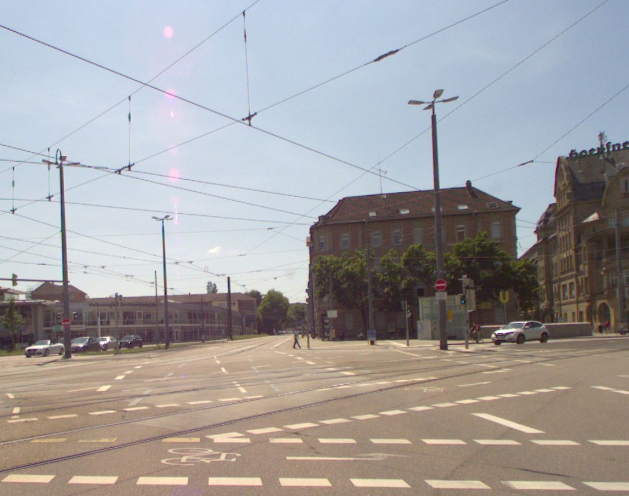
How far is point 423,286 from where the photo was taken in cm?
7511

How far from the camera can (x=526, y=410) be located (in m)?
9.93

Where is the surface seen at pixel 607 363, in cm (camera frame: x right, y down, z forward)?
(930, 396, 2043)

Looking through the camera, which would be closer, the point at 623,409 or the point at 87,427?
the point at 87,427

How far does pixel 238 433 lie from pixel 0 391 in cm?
940

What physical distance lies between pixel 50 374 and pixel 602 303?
2982 inches

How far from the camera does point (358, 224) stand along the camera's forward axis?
2980 inches

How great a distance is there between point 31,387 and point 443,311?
45522 mm

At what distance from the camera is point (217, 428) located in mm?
7436

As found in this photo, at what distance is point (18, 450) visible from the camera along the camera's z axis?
5.63 m

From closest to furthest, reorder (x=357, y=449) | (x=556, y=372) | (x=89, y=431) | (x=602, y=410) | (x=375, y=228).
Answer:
1. (x=357, y=449)
2. (x=89, y=431)
3. (x=602, y=410)
4. (x=556, y=372)
5. (x=375, y=228)

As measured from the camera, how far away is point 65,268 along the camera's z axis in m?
34.0

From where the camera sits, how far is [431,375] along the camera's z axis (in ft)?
52.3

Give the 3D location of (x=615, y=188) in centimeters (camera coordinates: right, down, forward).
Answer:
(3638, -666, 8166)

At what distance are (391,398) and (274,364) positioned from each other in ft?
37.6

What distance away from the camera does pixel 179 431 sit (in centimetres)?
717

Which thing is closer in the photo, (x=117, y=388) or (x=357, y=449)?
(x=357, y=449)

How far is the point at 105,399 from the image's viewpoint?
10.6 m

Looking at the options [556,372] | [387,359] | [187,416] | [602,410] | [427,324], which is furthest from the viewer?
[427,324]

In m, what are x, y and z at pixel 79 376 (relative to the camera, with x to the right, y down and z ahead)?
(-8.48, 4.52, 17.57)

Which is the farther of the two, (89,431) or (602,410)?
(602,410)

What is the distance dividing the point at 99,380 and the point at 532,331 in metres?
32.1

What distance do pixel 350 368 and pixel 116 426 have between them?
42.2ft
